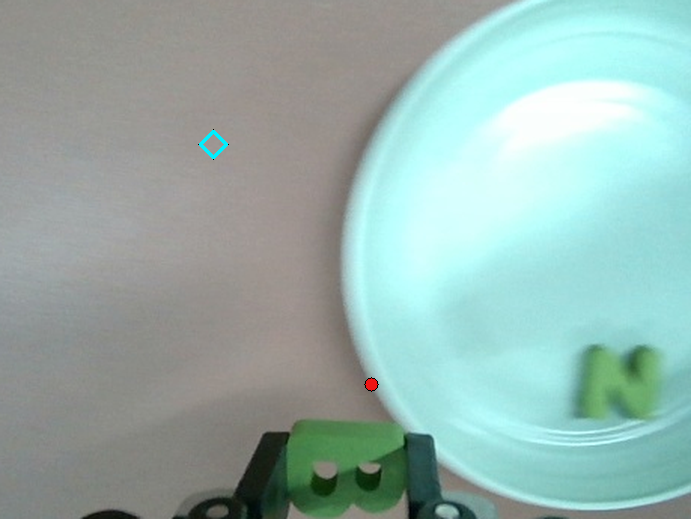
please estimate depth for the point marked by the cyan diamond 9.1 inches.
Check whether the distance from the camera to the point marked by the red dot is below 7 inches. No.
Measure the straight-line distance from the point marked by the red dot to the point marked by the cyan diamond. 4.6 inches.
